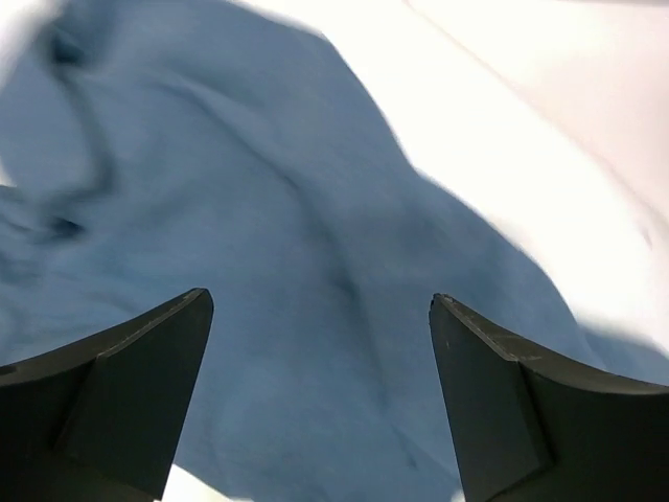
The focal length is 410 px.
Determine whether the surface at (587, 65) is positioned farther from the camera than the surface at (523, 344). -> Yes
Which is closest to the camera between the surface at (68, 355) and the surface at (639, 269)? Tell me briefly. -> I'd say the surface at (68, 355).
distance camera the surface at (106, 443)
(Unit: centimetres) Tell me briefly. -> That's 8.3 cm.
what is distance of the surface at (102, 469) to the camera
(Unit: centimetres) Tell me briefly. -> About 8.2 cm.
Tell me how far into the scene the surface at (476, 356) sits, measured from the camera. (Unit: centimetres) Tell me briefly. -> Its depth is about 10.1 cm.
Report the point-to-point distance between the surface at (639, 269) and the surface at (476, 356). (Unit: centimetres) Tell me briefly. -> 54.9 cm or so.
